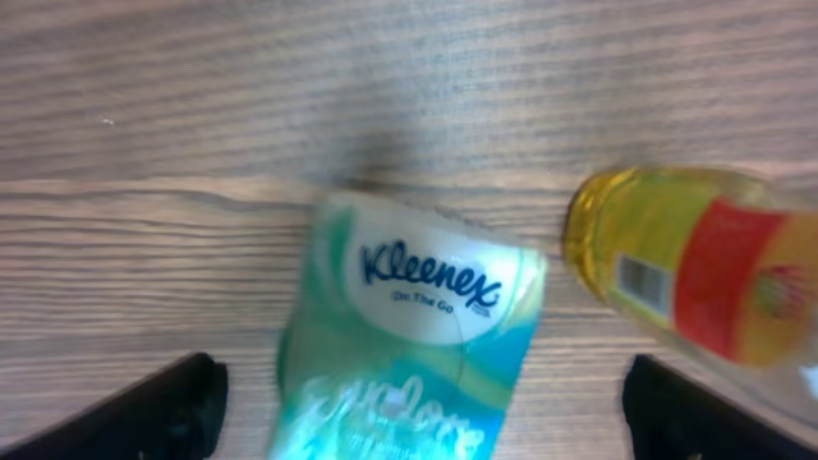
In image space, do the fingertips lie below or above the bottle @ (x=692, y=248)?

The fingertips appear below the bottle @ (x=692, y=248) in the photo.

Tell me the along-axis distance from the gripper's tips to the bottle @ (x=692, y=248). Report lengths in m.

Around 0.038 m to go.

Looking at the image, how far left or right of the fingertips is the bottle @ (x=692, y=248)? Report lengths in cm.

8.5 cm to the right.

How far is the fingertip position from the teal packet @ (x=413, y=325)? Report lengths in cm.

My estimate: 1.8 cm.

